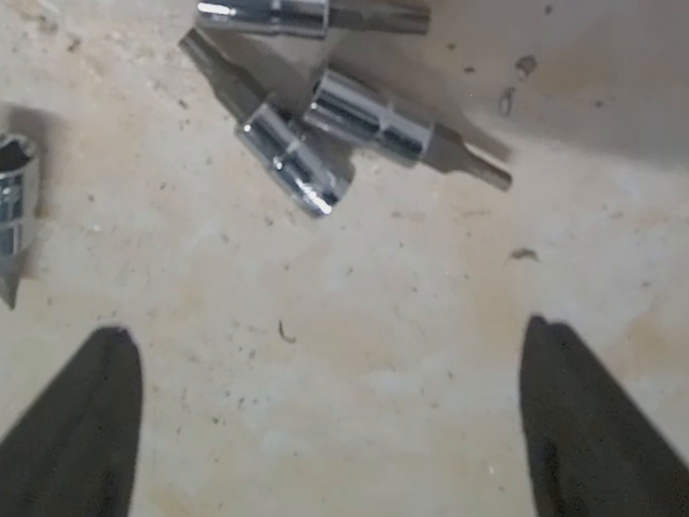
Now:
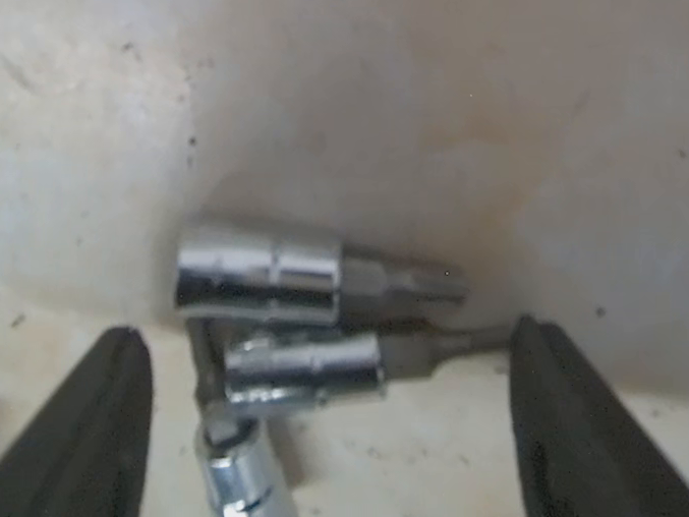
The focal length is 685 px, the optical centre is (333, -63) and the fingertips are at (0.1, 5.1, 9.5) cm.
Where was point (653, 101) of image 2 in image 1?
out of view
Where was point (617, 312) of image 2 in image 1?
[563, 9]
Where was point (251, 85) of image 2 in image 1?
out of view
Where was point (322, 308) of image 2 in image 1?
[315, 24]
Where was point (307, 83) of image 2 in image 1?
out of view
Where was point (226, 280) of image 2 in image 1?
out of view
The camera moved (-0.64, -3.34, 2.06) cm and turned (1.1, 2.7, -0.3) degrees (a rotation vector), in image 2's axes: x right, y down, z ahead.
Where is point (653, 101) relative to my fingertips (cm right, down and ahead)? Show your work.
Match in image 1: out of view, so can't triangulate
Depth by eye ~ 8.2 cm
Right of the camera ~ 3.8 cm
Down from the camera ~ 1.8 cm
Offset = (right, down, depth) - fingertips = (3.8, 1.8, 8.2) - (0.1, 5.1, 9.5) = (3.7, -3.3, -1.3) cm
Between the fingers? no
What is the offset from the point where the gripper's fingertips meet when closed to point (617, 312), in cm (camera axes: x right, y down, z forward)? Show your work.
Match in image 1: (563, 9)
Lens distortion: small
Without the rotation = (563, 9) rotated by (-1.1, -2.7, 0.3) degrees = (528, 22)
Parallax in y = 22 - 312 = -290 px
Pixels from centre = 22 - (-63) = 85 px
Depth = (focal length * move down - pixels from centre * move ahead) / parallax = (685 * (-3.34) - 85 * 2.06) / (-290) = (-2287.9 - 175.1) / (-290) = -2463 / (-290) = 8.5 cm
Right of the camera ~ 3.5 cm
Down from the camera ~ 4.3 cm
Offset = (right, down, depth) - fingertips = (3.5, 4.3, 8.5) - (0.1, 5.1, 9.5) = (3.4, -0.8, -1.0) cm
Between the fingers? maybe
